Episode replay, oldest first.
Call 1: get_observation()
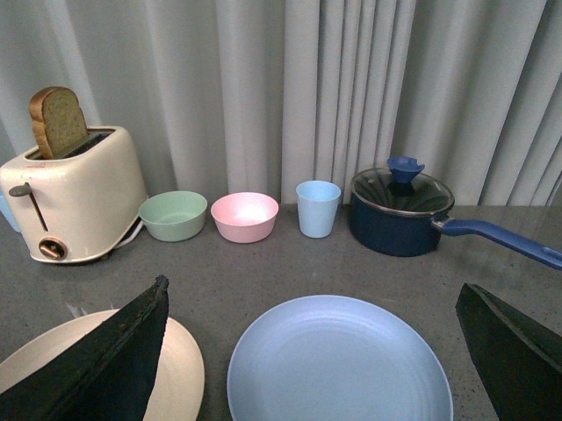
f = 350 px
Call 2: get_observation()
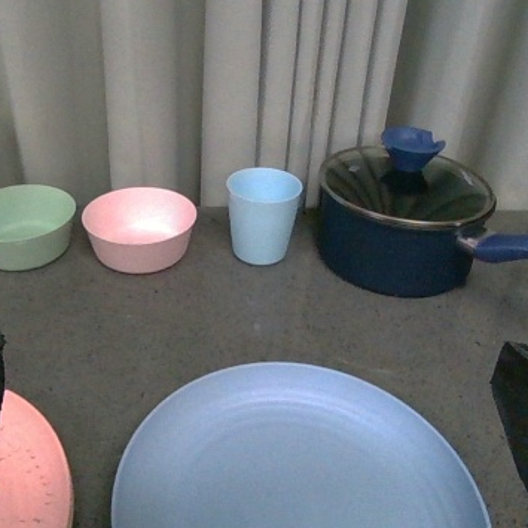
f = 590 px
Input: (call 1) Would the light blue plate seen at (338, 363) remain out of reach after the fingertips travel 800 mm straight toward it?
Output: Nope
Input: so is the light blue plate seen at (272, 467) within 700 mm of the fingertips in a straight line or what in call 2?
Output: Yep
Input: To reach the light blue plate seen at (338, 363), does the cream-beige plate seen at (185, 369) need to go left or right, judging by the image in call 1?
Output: Right
